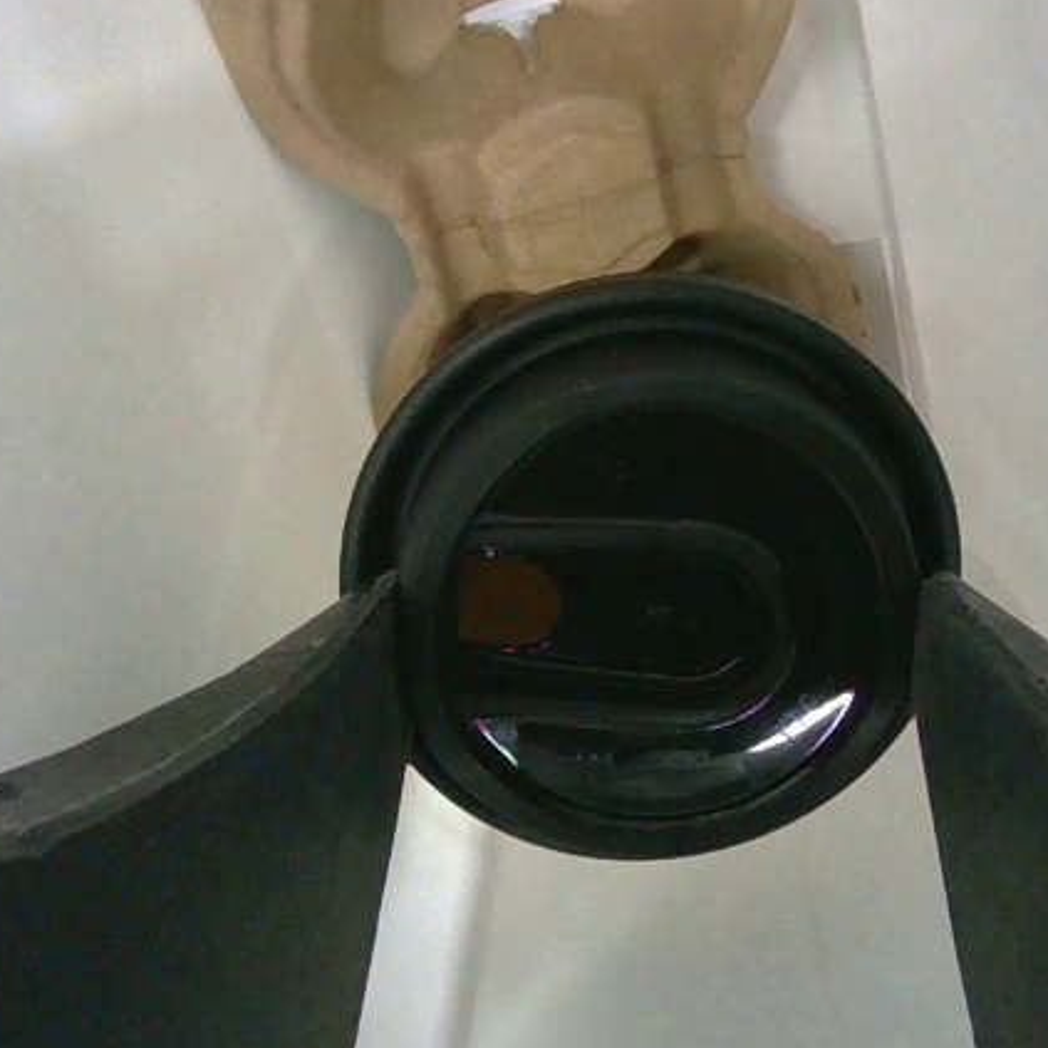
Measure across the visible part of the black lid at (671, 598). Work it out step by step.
Actual size: about 8.1 cm
Endpoints: (547, 295), (767, 829)
Apparent size = sqrt((767 - 547)^2 + (829 - 295)^2) = 578 px
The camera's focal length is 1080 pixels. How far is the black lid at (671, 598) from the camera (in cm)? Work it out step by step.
Distance from the camera = focal length * actual size / apparent size = 1080 * 8.1 / 578 = 15.1 cm
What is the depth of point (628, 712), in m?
0.145
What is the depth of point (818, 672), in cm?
14.7
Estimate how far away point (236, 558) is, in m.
0.238
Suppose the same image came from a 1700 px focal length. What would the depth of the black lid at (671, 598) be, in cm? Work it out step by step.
Distance from the camera = focal length * actual size / apparent size = 1700 * 8.1 / 578 = 23.8 cm
